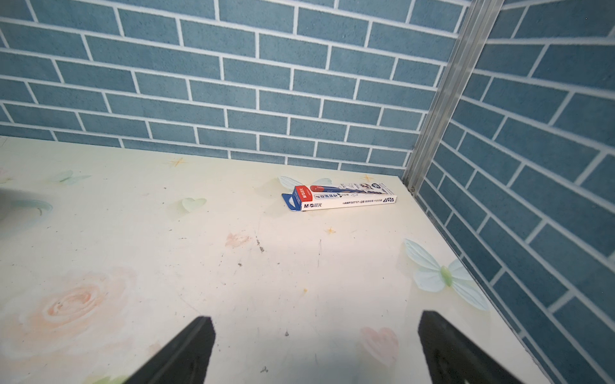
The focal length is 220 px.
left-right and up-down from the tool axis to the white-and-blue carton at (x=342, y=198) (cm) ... right 5.6, then down 7.8
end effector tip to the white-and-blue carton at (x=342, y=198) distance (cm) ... 28.4
